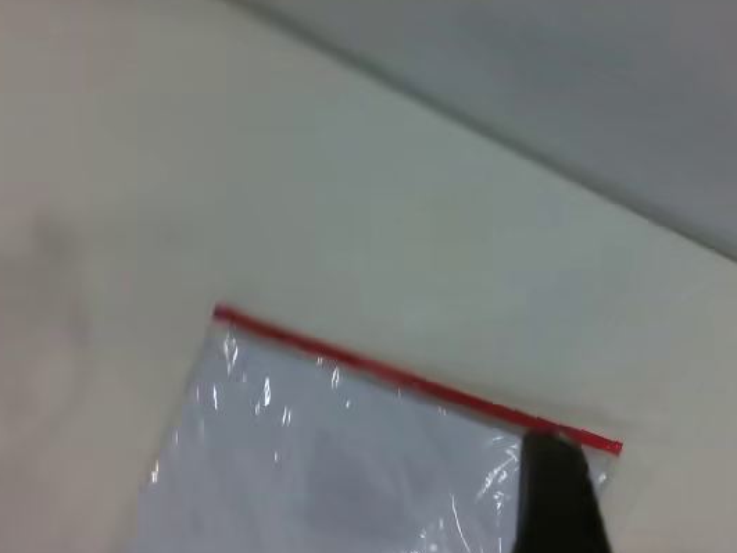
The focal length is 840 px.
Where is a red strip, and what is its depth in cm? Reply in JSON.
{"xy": [224, 311], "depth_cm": 66.5}
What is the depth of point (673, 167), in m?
0.614
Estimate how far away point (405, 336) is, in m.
0.638
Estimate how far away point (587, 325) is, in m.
0.621
